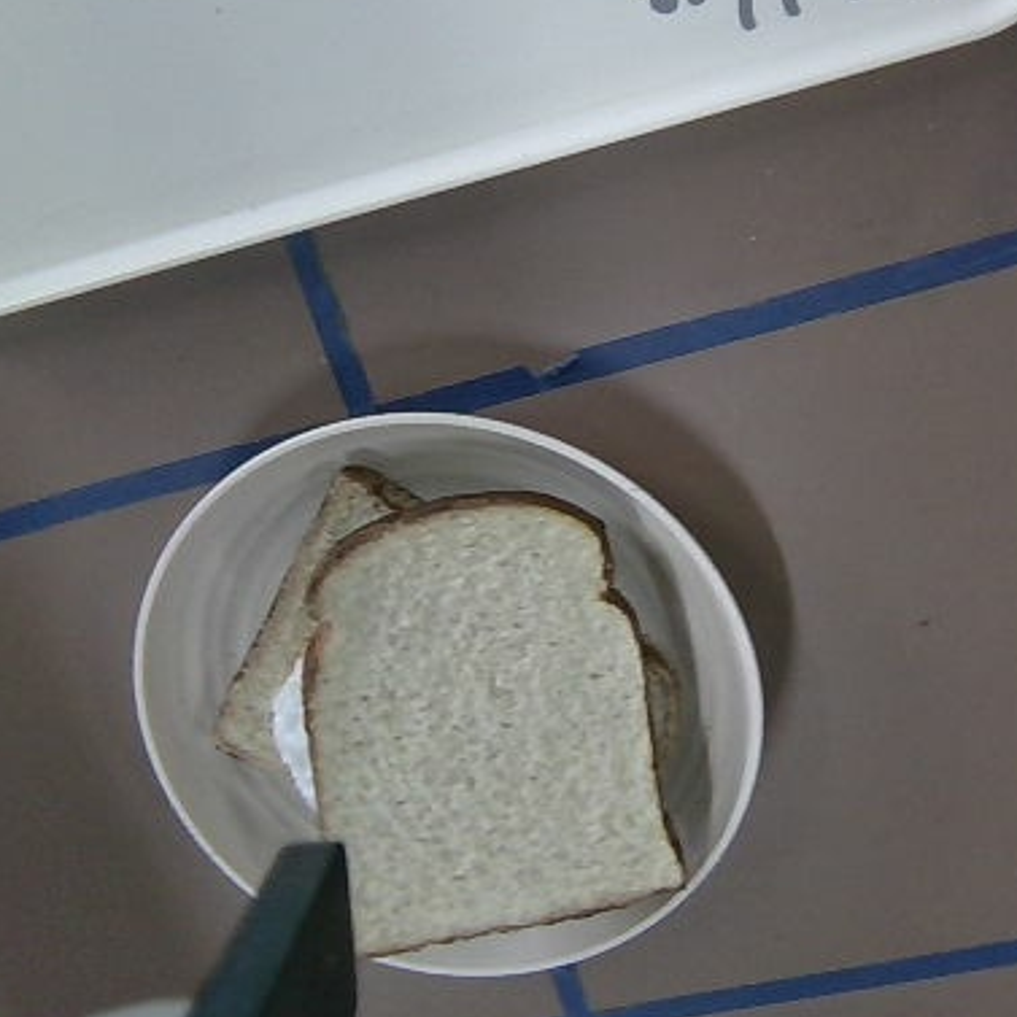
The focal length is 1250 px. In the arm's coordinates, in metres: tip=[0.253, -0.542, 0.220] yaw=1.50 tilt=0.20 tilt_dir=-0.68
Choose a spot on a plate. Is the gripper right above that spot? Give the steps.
Plate: at (721, 656)
Where the gripper would land: (757, 415)
Offset right in the image ~ -0.011 m
Offset up in the image ~ -0.075 m
Image right, in the arm's axes = (cos(yaw), sin(yaw)) = (cos(1.50), sin(1.50)) = (0.071, 0.997)
Image up, in the arm's axes = (-sin(yaw), cos(yaw)) = (-0.997, 0.071)
Move = offset right * image right + offset up * image up = -0.011 * (0.071, 0.997) + (-0.075) * (-0.997, 0.071) = (0.074, -0.016) m
New position = tip + move = (0.253, -0.542) + (0.074, -0.016) = (0.327, -0.558) m
Distance to move = sqrt(0.074**2 + (-0.016)**2) = 0.076 m
Lined up (within 0.02 m)? 0.076 >= 0.02, so no
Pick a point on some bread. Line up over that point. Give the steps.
Bread: at (478, 764)
Where the gripper would land: (757, 415)
Offset right in the image ~ -0.082 m
Offset up in the image ~ -0.099 m
Image right, in the arm's axes = (cos(yaw), sin(yaw)) = (cos(1.50), sin(1.50)) = (0.071, 0.997)
Image up, in the arm's axes = (-sin(yaw), cos(yaw)) = (-0.997, 0.071)
Move = offset right * image right + offset up * image up = -0.082 * (0.071, 0.997) + (-0.099) * (-0.997, 0.071) = (0.093, -0.089) m
New position = tip + move = (0.253, -0.542) + (0.093, -0.089) = (0.346, -0.631) m
Distance to move = sqrt(0.093**2 + (-0.089)**2) = 0.129 m
Lined up before moving (within 0.02 m)? 0.129 >= 0.02, so no
